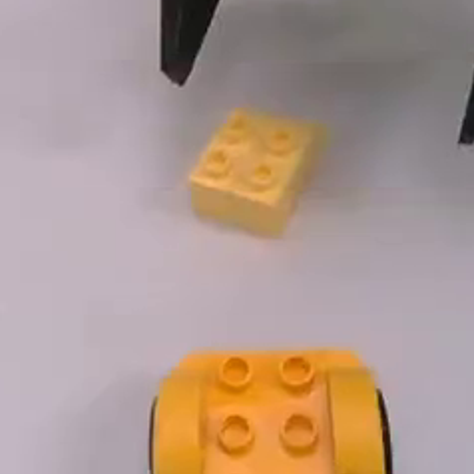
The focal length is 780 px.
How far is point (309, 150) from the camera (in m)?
0.268
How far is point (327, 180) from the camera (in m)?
0.278
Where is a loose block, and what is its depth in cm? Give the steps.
Position in the image: (257, 172)
Edge pixels: (231, 225), (270, 116)
Size in pixels = √((270 − 231)² + (225 − 116)²) = 116 px
True size ≈ 4.0 cm
Depth = focal length × true size ÷ size in pixels = 780 × 4.0 ÷ 116 = 26.9 cm
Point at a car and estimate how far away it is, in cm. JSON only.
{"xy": [269, 443], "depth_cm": 19.2}
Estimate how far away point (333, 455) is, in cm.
18.6
